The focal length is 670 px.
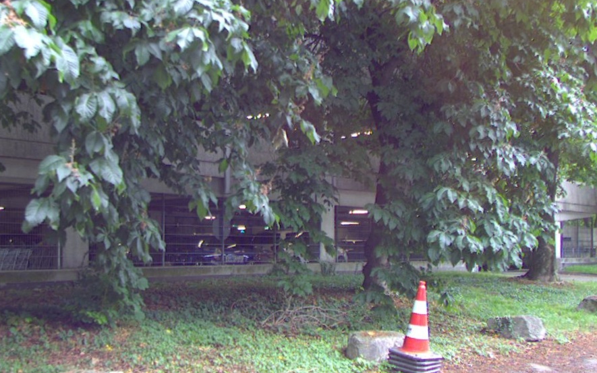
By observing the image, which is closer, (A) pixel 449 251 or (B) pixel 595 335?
(A) pixel 449 251

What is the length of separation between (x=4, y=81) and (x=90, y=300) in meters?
4.65

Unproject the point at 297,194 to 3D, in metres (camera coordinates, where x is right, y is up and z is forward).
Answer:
(-0.05, -0.12, 9.52)

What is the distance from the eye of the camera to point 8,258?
11.2 metres

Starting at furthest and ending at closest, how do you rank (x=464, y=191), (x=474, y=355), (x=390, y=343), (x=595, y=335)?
(x=595, y=335) > (x=464, y=191) > (x=474, y=355) > (x=390, y=343)

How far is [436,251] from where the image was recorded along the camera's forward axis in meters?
8.43

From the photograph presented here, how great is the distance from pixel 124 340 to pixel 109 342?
181 mm

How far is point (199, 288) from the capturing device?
12.3 m

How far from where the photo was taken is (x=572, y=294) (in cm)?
1600

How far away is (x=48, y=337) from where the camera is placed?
645 cm

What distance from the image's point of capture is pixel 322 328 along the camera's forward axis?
29.2 feet

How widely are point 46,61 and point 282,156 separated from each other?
21.7 feet

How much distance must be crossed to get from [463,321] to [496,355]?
224 centimetres

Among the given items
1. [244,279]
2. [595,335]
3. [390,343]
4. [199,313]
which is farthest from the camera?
[244,279]

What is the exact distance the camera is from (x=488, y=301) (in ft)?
44.7

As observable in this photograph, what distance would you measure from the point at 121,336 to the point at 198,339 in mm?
875

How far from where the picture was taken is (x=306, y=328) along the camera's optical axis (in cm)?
891

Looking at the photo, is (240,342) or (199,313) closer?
(240,342)

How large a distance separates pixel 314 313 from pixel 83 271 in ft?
11.9

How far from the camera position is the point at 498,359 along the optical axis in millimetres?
8330

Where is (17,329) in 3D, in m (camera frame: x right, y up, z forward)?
(-2.91, -1.43, 6.52)

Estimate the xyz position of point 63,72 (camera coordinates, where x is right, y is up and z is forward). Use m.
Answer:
(-1.12, 0.53, 3.09)

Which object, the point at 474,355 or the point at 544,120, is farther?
the point at 544,120
